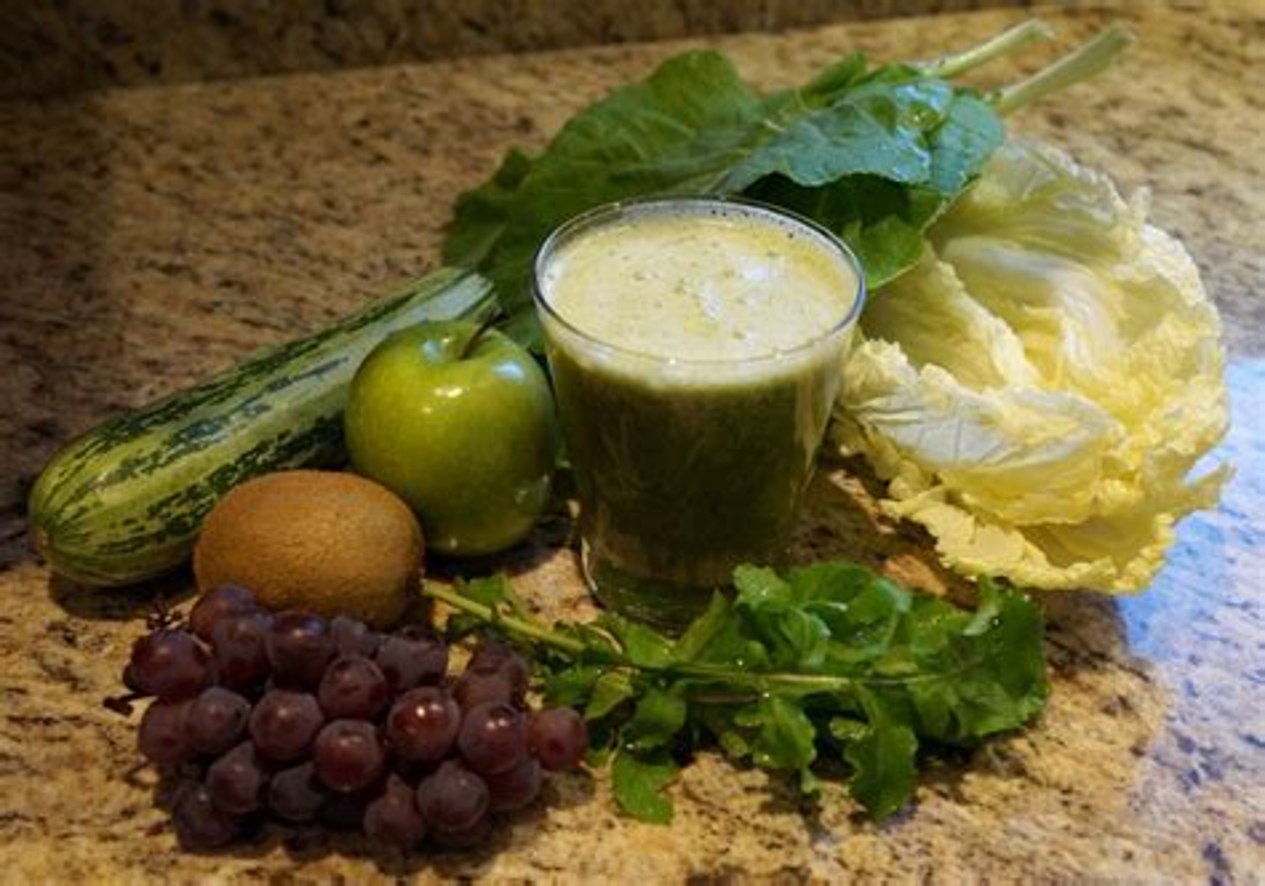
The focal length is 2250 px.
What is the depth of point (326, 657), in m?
0.674
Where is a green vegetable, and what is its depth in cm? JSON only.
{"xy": [764, 156], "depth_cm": 82.4}
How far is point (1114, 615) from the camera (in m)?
0.782
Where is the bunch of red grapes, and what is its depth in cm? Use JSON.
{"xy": [337, 727], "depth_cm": 65.9}
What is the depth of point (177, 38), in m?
1.055
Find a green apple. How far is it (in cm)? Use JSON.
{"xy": [455, 433], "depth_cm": 75.9}
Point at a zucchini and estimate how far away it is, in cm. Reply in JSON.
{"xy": [217, 441], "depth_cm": 77.5}
